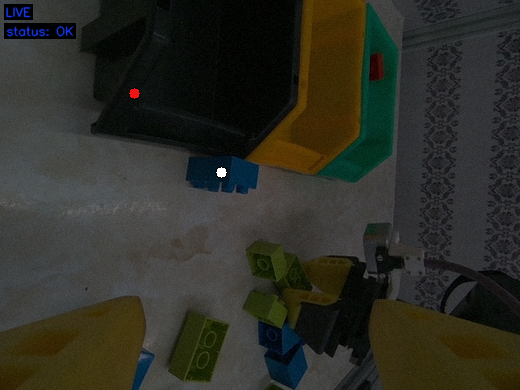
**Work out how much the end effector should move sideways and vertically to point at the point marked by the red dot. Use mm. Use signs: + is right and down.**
-61, -49

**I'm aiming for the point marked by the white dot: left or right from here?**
left

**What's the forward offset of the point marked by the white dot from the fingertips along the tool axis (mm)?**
147

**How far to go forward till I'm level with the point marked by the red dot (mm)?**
95

